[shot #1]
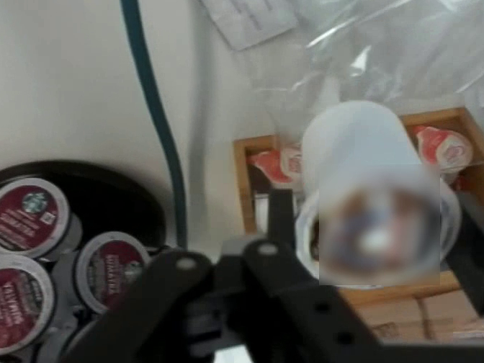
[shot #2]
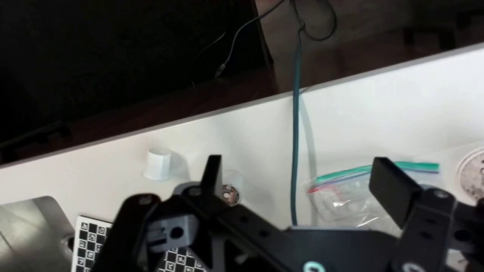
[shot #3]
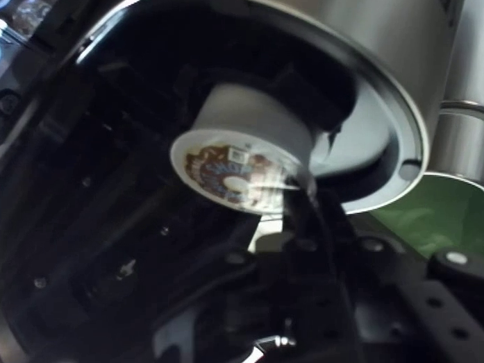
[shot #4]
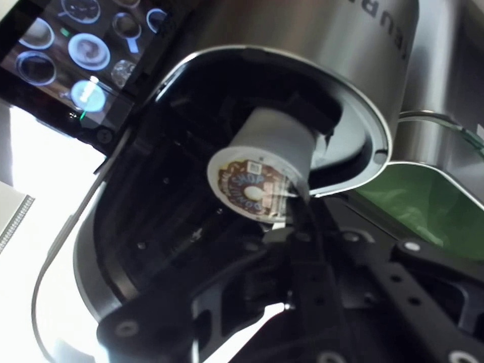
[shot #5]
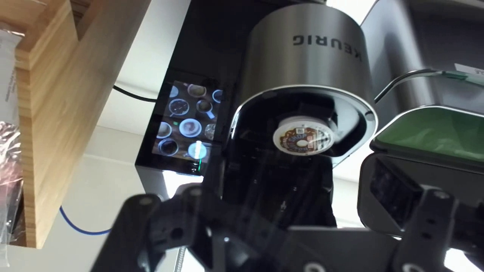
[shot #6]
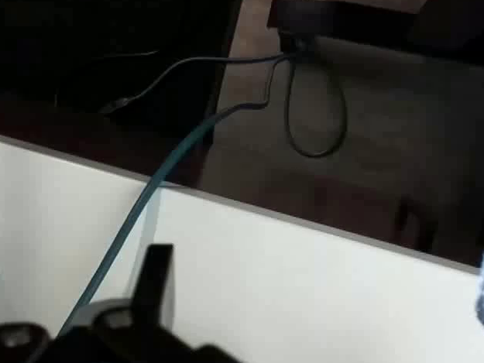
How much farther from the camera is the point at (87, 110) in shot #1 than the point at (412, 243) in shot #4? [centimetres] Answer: 22 cm
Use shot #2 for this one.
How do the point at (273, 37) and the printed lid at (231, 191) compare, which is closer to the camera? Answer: the printed lid at (231, 191)
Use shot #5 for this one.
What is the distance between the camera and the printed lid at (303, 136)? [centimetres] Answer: 23 cm
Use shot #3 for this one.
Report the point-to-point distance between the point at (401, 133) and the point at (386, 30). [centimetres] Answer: 3 cm
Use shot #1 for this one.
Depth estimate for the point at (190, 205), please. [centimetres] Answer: 42 cm
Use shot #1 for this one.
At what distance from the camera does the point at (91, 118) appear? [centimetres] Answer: 35 cm
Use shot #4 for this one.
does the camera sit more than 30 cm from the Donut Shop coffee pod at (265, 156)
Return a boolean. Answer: false
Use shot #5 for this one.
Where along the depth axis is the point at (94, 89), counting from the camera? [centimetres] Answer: 28 cm
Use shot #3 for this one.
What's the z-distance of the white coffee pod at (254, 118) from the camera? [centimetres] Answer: 16 cm
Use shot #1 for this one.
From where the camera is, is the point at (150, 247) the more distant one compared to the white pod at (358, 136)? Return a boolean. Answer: true
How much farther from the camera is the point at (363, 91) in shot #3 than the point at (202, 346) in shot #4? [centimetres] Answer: 5 cm
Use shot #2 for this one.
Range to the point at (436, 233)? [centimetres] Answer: 9 cm
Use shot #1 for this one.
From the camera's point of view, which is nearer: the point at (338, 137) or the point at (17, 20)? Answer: the point at (338, 137)
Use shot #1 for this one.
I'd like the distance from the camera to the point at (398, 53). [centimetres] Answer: 33 cm
